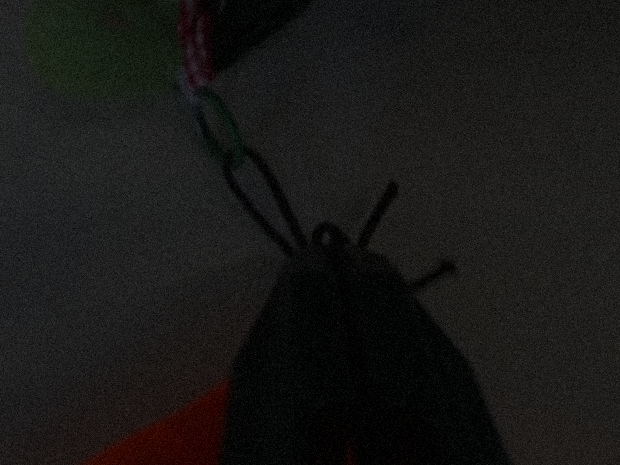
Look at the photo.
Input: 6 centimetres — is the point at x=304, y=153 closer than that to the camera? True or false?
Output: false
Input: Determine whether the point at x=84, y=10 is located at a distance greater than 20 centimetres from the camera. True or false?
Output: false
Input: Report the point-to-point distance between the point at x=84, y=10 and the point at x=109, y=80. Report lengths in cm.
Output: 1.6 centimetres
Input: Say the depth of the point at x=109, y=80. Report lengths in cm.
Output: 11.7 centimetres
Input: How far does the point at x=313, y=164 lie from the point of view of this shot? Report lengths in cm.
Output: 12.9 centimetres
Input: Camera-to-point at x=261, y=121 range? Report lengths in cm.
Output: 13.5 centimetres
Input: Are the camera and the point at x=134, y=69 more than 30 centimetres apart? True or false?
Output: false
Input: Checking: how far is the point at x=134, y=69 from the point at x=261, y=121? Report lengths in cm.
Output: 3.5 centimetres
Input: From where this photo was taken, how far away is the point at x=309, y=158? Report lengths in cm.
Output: 13.0 centimetres
